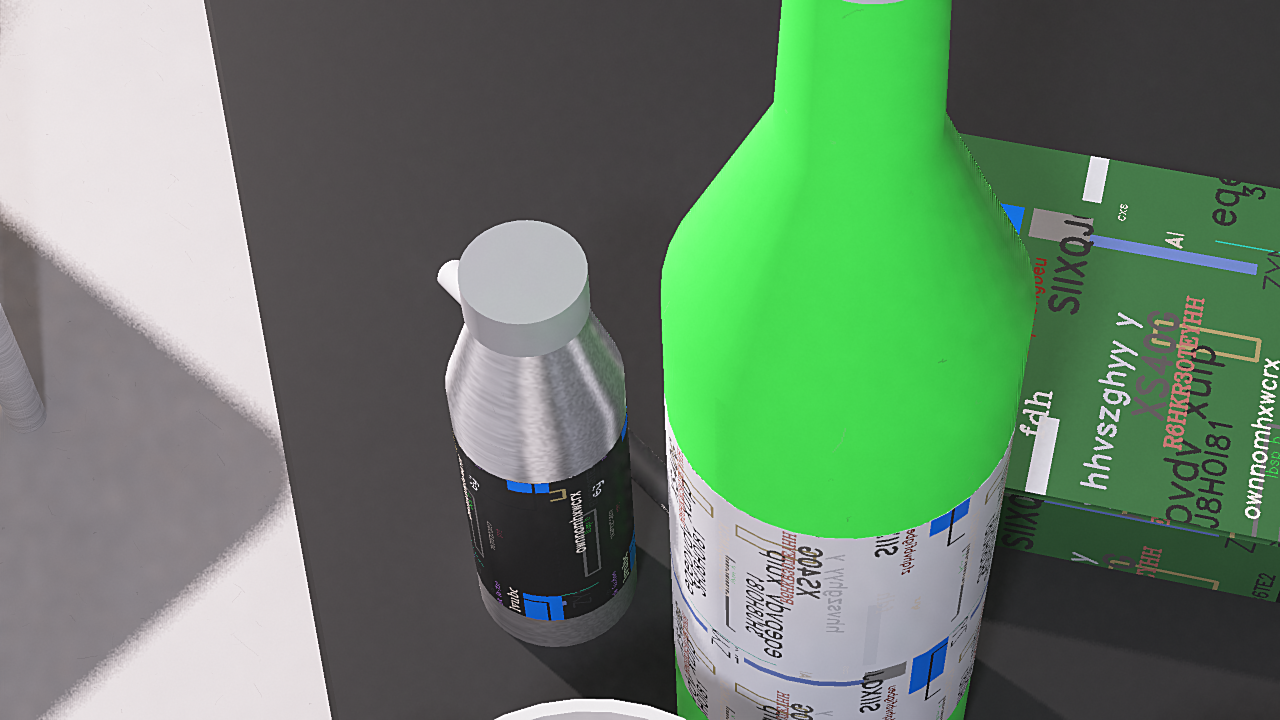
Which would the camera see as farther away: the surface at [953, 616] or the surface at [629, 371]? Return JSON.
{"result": "surface at [629, 371]"}
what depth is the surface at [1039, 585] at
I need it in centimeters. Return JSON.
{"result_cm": 65.6}
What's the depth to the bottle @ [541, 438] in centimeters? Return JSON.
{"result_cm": 56.8}
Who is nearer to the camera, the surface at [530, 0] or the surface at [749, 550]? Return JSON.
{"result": "surface at [749, 550]"}
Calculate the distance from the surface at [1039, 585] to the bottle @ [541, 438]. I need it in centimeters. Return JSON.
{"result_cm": 16.6}
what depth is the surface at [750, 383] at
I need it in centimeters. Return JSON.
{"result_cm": 46.3}
